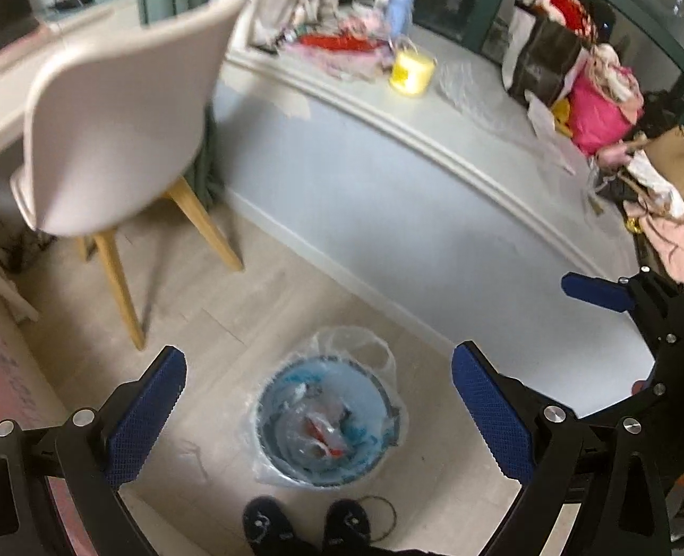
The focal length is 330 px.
**Question:** What's the depth of the yellow tub in this frame?
**Answer:** ~530 millimetres

**Question:** What distance is point (293, 514) from the camera at?
**Answer:** ~662 millimetres

**Question:** Give the pixel coordinates of the trash bin.
**Answer:** (373, 461)

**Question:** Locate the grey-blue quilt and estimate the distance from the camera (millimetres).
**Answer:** I'd need a view that shows the grey-blue quilt, and this one doesn't.

